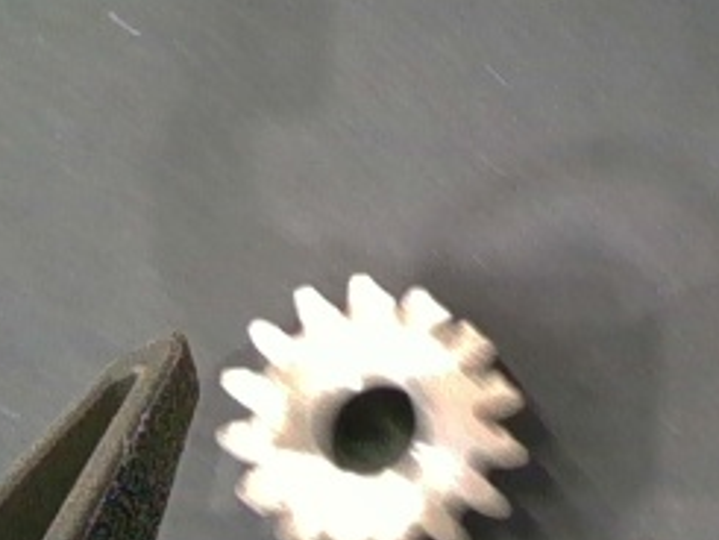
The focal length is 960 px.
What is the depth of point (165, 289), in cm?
16.0
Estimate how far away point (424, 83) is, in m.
0.158
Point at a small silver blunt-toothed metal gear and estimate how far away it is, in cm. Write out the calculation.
Position in the image: (382, 400)
Opposite edges: (265, 321), (458, 514)
Span in pixels = √((458 - 265)² + (514 - 321)²) = 273 px
Physical span ≈ 4.0 cm
Distance from the camera = focal length · physical span / span in pixels = 960 · 4.0 / 273 = 14.1 cm
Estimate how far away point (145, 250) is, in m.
0.159
